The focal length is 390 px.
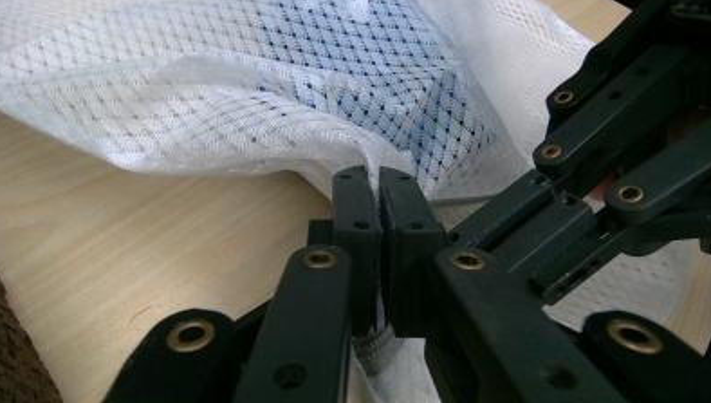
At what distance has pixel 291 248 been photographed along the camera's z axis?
17.8 cm

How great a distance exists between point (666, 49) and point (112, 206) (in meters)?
0.211

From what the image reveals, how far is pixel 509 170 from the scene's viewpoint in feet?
0.698

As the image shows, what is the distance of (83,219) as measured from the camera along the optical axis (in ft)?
0.543

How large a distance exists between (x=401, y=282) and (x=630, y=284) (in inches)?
6.92

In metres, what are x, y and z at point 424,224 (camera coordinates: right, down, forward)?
(0.015, 0.005, 0.085)

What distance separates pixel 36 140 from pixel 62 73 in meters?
0.037

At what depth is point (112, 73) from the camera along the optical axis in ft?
0.572

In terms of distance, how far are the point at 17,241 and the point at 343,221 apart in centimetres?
15.3

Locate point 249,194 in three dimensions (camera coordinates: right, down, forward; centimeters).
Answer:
(-5.1, -0.3, 18.8)

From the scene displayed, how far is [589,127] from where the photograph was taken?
4.28 inches

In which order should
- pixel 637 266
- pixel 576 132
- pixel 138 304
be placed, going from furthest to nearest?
pixel 637 266 > pixel 138 304 > pixel 576 132

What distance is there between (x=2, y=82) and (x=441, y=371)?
0.209 meters

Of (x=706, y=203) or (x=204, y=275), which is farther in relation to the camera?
(x=204, y=275)

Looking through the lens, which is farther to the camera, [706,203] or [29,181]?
[29,181]

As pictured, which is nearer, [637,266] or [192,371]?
[192,371]

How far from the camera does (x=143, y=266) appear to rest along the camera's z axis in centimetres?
16.0

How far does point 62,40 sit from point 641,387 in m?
0.241

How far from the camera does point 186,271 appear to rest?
16.2cm

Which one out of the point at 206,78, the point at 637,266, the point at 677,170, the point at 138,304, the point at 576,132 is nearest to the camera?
the point at 677,170

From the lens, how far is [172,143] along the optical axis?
0.165 meters

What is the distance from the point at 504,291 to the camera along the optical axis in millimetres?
67

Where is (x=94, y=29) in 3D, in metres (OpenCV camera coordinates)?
(-0.129, -0.085, 0.188)
